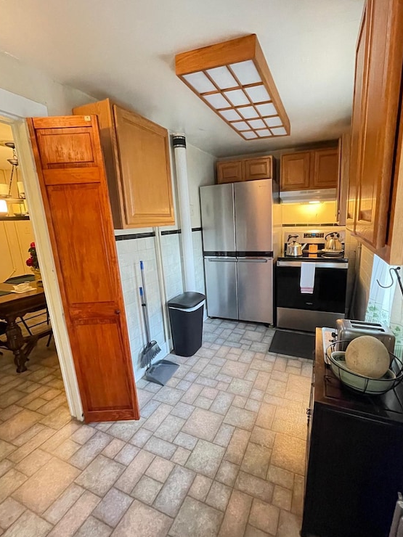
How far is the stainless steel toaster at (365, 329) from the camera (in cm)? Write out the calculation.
Endpoints: (336, 333), (395, 338)
Physical size ≈ 31.1 cm
Apparent size = √((395 − 336)² + (338 − 333)²) = 59 px
Focal length ≈ 240 px
Distance = focal length × physical size / apparent size = 240 × 31.1 / 59 = 126.5 cm
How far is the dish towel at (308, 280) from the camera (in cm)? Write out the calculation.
Endpoints: (308, 262), (306, 294)
Physical size ≈ 38.4 cm
Apparent size = √((308 − 306)² + (294 − 262)²) = 32 px
Distance = focal length × physical size / apparent size = 240 × 38.4 / 32 = 288.0 cm
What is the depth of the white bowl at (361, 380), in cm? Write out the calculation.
Endpoints: (328, 358), (395, 384)
Physical size ≈ 29.0 cm
Apparent size = √((395 − 328)² + (384 − 358)²) = 72 px
Distance = focal length × physical size / apparent size = 240 × 29.0 / 72 = 96.7 cm
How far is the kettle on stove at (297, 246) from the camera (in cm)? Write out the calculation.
Endpoints: (296, 235), (296, 257)
Physical size ≈ 29.9 cm
Apparent size = 257 − 235 = 22 px
Distance = focal length × physical size / apparent size = 240 × 29.9 / 22 = 326.2 cm
